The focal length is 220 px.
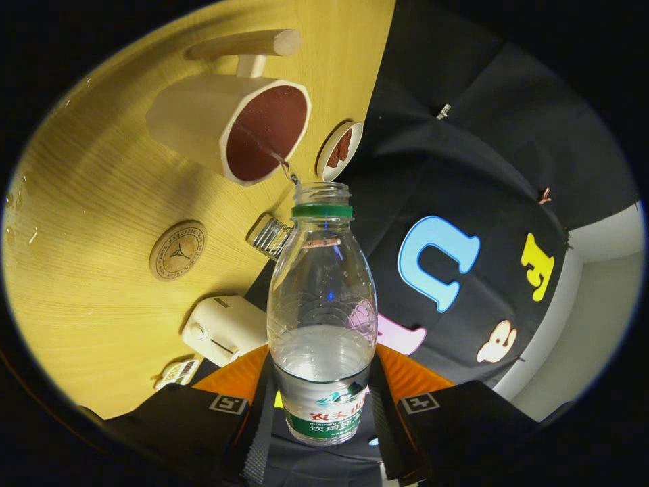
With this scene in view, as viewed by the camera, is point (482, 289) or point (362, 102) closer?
point (362, 102)

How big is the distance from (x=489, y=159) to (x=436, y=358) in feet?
3.45

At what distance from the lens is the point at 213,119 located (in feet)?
0.26

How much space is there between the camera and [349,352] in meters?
0.09

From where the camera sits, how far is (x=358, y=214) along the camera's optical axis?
733 mm

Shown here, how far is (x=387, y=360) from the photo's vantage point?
0.329 ft

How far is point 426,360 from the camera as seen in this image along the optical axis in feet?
2.12

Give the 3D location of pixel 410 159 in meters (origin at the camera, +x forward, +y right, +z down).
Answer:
(0.796, 0.348, -0.392)

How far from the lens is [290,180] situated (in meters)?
0.43

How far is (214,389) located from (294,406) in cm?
5.0

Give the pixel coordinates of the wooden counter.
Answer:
(89, 203)

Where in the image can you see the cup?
(238, 125)

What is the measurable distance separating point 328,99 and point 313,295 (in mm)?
422

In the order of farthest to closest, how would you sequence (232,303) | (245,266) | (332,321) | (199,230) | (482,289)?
(482,289) → (245,266) → (232,303) → (199,230) → (332,321)

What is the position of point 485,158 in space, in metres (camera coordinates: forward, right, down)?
(0.791, 0.780, -0.485)

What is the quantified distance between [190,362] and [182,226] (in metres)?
0.39

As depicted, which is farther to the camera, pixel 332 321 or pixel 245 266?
pixel 245 266

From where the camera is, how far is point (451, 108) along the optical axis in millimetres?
679

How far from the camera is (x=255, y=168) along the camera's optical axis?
5.59 inches
